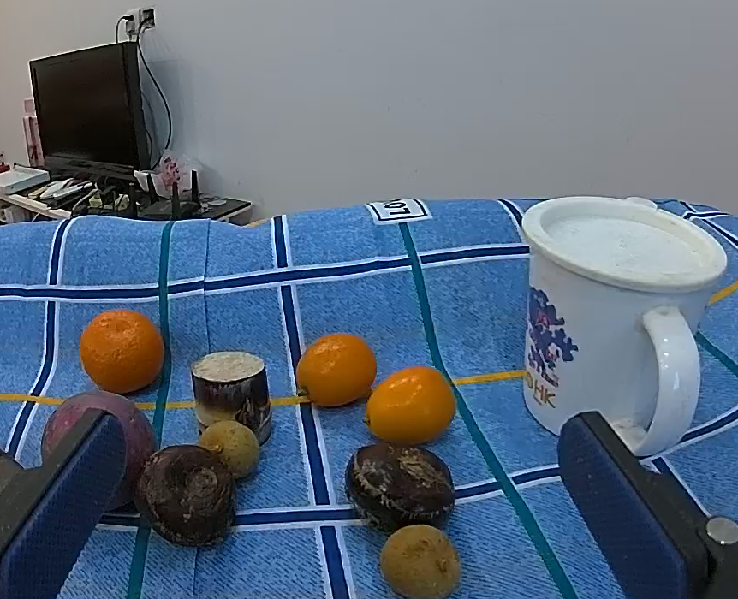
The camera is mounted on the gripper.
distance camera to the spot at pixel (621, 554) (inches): 3.1
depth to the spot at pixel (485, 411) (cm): 26.3
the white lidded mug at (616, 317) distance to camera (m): 0.195
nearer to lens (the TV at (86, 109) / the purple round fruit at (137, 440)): purple round fruit
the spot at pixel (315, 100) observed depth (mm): 1335
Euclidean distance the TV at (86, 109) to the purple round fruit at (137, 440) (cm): 189.8
